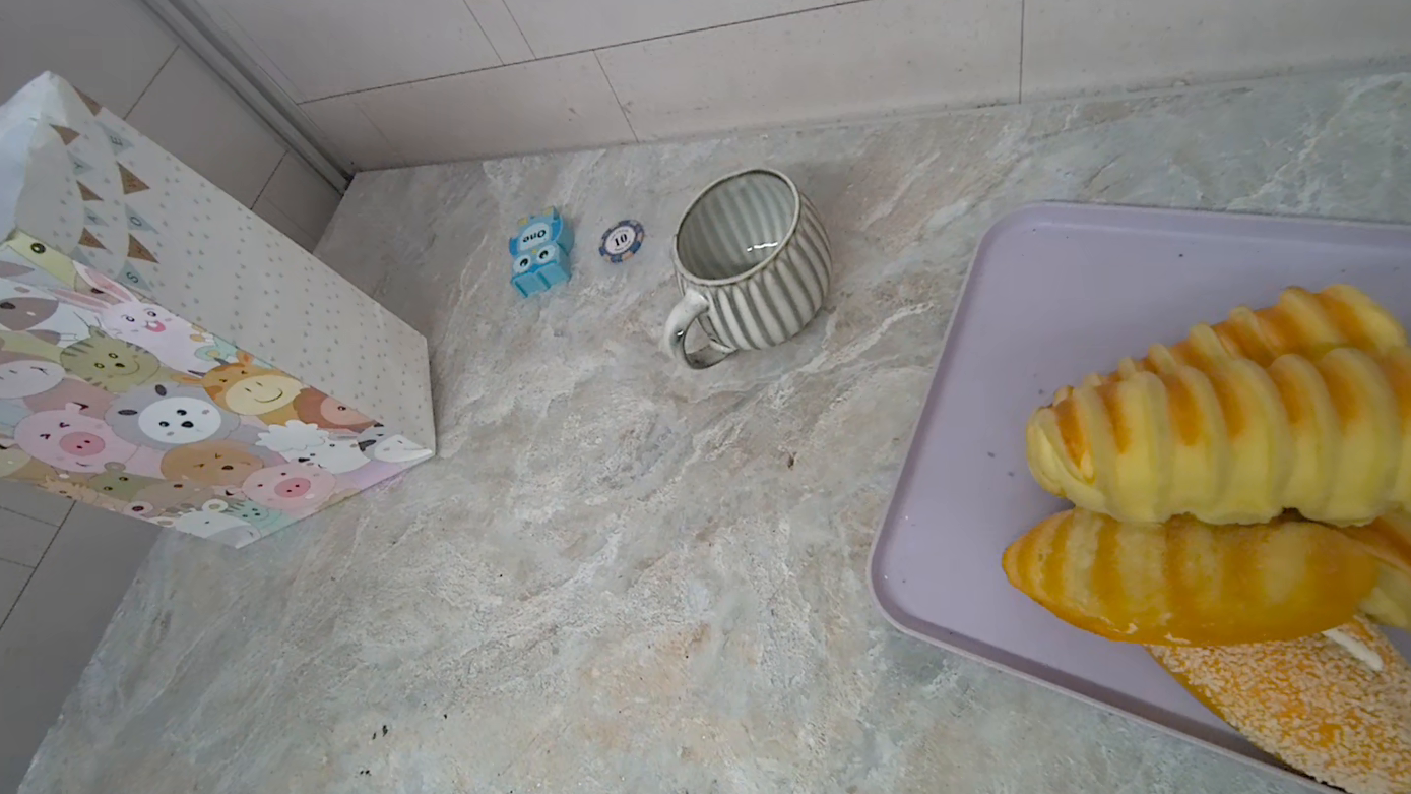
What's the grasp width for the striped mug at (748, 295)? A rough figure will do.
About 10cm.
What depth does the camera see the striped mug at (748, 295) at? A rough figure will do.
About 41cm.
